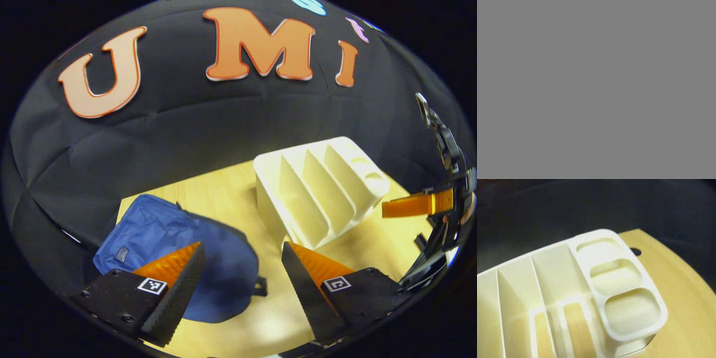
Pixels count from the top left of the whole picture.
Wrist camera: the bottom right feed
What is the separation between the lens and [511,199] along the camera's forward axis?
0.395 m

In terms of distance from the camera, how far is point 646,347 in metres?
0.313

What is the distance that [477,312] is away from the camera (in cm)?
28.2

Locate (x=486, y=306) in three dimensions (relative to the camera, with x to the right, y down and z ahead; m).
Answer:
(-0.258, 0.098, 0.323)

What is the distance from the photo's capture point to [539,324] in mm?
374

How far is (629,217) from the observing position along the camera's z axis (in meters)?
0.648

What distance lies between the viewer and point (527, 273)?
346mm

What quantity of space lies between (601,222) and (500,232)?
34.6cm

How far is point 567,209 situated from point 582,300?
318 mm

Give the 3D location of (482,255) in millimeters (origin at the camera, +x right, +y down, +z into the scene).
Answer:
(-342, -61, 434)

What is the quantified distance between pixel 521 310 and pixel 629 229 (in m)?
0.551

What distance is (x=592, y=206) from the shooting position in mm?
546

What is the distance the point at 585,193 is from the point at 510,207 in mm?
241

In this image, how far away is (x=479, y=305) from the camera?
0.301 m

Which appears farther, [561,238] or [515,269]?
[561,238]

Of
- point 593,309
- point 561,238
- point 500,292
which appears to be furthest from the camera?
point 561,238

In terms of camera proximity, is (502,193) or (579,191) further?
(579,191)

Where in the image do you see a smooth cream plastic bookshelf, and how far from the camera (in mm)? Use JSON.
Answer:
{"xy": [560, 304], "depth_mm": 414}

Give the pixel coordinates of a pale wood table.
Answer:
(677, 344)
